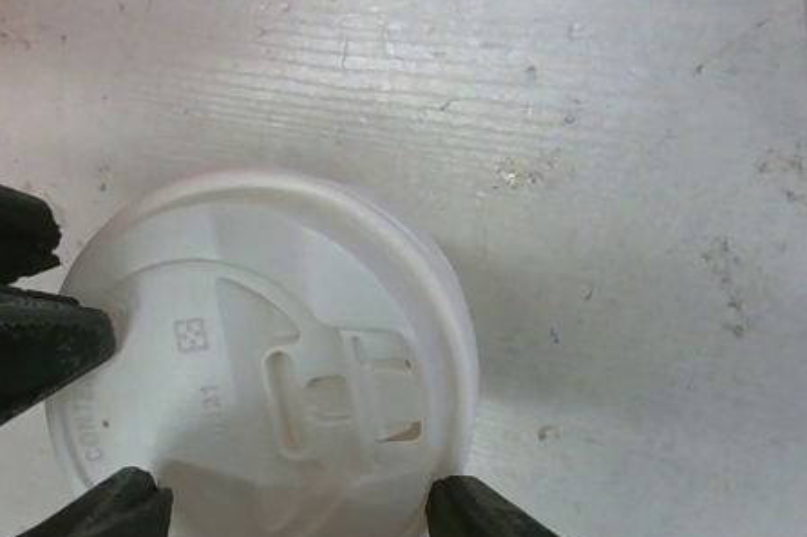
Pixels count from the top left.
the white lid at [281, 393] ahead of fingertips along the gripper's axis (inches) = 0.4
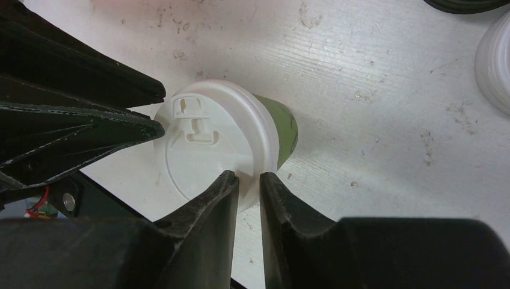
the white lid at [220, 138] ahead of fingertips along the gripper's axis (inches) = 0.7
